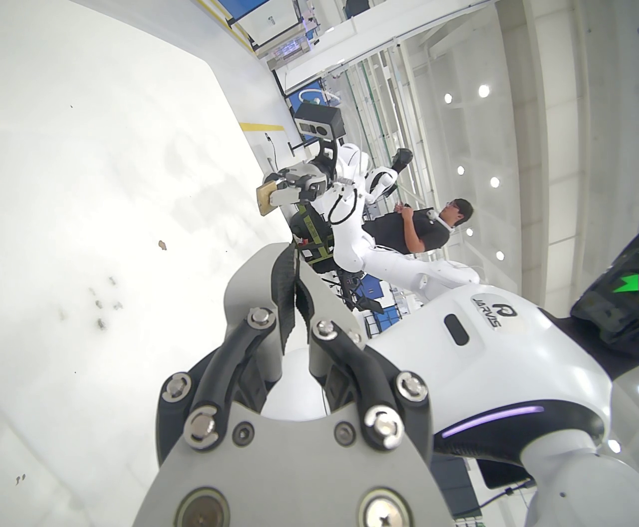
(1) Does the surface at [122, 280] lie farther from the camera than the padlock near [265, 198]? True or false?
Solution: false
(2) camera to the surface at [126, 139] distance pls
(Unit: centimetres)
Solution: The surface at [126, 139] sits about 31.3 centimetres away.
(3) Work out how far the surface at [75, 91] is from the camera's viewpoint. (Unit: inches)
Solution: The surface at [75, 91] sits about 10.0 inches away.
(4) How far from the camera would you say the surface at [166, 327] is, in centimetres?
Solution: I'd say 28.3 centimetres.
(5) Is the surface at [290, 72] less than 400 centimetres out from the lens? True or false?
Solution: false
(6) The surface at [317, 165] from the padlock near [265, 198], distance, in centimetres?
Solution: 12.8 centimetres
